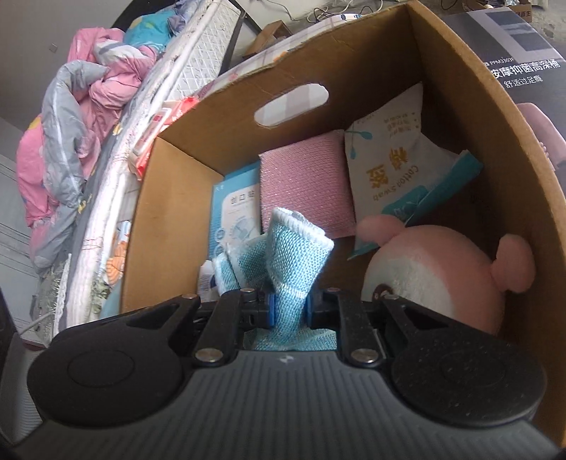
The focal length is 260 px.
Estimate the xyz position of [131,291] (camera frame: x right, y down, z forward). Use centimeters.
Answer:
(-13.4, 6.5, 19.2)

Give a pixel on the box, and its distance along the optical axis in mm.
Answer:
(169,219), 249 mm

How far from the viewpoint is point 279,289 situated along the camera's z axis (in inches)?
4.54

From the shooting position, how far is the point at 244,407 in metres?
0.041

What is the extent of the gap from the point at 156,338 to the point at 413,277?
0.113m

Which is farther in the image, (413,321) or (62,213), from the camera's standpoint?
(62,213)

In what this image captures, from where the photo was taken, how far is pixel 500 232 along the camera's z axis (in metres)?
0.120

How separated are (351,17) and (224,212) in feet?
1.327

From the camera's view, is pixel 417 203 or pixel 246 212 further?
pixel 246 212

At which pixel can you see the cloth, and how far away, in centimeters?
(294, 254), 11.8 centimeters

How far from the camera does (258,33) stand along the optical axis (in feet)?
5.137

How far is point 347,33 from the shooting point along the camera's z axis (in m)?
0.170

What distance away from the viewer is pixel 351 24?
0.162 m

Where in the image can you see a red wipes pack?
(159, 130)

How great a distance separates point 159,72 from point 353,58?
2.739ft

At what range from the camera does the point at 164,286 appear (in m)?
0.223

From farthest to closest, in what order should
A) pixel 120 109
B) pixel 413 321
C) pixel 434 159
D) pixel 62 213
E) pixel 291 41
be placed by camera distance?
pixel 120 109
pixel 62 213
pixel 291 41
pixel 434 159
pixel 413 321

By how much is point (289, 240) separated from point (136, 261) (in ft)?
0.530

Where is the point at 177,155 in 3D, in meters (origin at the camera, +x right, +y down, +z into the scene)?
(-0.125, -0.068, 0.277)

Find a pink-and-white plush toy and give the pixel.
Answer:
[435, 268]

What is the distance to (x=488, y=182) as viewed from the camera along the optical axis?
0.123 meters

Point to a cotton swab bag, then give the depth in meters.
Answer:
(385, 170), 0.181 meters
